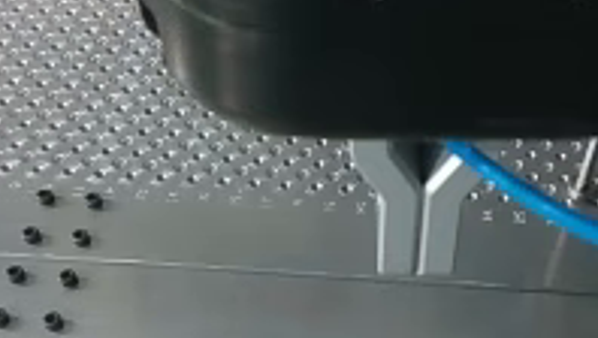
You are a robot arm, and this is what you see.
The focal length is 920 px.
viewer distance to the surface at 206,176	0.596 meters
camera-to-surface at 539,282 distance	0.533 meters
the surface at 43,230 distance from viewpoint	0.568 meters
